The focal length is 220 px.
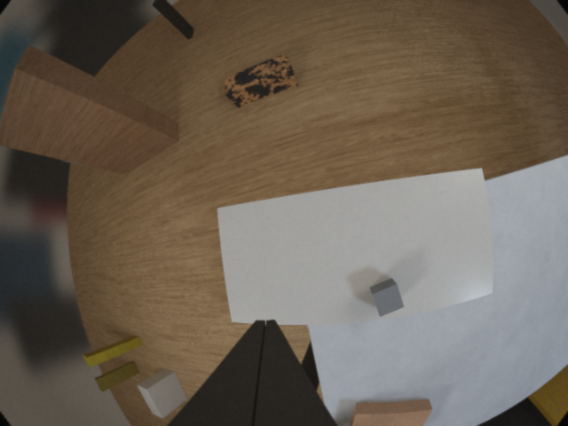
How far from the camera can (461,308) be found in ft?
0.946

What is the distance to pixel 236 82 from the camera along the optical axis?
1.281m

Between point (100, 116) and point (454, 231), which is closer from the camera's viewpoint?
point (454, 231)

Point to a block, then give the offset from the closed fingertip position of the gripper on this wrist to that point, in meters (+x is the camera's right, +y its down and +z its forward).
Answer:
[387, 296], offset (0.175, 0.069, 0.184)

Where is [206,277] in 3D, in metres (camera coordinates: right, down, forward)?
(-0.574, 0.475, 1.472)

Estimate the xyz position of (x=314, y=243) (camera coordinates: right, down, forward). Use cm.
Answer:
(5.5, 5.5, 38.2)

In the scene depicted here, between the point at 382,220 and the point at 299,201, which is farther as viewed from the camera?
the point at 299,201

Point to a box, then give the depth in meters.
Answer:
(391, 414), 0.266 meters

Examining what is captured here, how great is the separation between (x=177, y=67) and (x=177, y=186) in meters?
1.437

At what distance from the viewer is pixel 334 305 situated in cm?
36.3

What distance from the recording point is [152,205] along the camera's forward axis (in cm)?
169.6

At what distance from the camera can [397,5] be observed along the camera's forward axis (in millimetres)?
1142

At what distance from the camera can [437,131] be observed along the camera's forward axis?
3.509 ft

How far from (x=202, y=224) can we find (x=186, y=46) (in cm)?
212.7

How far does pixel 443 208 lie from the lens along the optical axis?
31.6 centimetres

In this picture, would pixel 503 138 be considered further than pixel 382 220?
Yes

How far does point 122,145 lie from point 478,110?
277.9 centimetres

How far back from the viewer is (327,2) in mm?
1344

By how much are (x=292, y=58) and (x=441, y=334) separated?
184.3 cm
